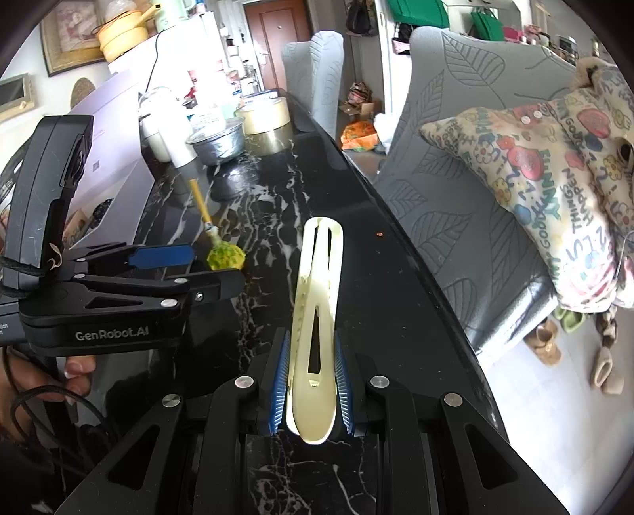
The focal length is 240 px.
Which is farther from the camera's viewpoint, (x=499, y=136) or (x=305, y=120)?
(x=305, y=120)

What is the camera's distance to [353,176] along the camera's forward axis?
24.8 cm

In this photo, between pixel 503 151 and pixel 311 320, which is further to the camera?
pixel 503 151

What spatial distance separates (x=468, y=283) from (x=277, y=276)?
238mm

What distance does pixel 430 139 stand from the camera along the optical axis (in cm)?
22.8

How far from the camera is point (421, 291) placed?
0.496ft

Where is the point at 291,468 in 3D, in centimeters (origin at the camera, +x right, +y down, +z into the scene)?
(-1.0, 10.3, 9.6)

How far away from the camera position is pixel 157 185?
34.2cm

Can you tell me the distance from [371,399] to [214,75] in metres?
0.60

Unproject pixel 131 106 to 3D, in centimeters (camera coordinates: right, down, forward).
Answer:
(-36.3, -33.2, 30.5)

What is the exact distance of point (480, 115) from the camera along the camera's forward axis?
16.3cm

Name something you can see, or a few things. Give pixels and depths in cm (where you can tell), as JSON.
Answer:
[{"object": "cream hair clip", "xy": [317, 300], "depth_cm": 12.0}, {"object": "open lavender box", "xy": [106, 131]}]

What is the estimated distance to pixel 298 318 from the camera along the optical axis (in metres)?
0.12

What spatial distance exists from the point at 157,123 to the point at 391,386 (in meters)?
0.47

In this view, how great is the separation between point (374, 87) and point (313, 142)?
2.03 metres

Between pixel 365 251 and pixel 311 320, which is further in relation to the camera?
pixel 365 251

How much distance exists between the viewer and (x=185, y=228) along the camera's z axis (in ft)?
0.78

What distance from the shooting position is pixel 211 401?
2.57 inches
